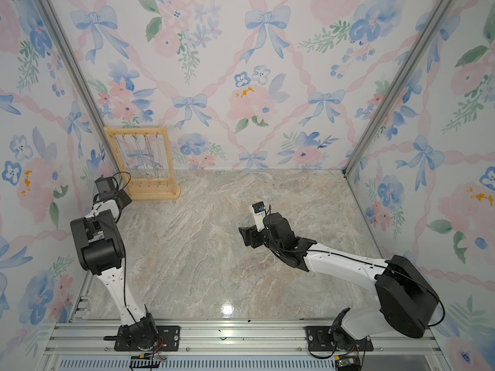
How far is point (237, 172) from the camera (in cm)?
123.5
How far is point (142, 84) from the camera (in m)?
0.923
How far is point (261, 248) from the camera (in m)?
0.965
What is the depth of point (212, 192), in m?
1.147
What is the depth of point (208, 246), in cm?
96.9
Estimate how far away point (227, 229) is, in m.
1.015
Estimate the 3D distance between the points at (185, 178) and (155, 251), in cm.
41.0
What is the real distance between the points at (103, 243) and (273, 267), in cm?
61.7
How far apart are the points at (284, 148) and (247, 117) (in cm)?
26.1
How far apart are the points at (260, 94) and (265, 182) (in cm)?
42.2
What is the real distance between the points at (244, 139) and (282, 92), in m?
0.267
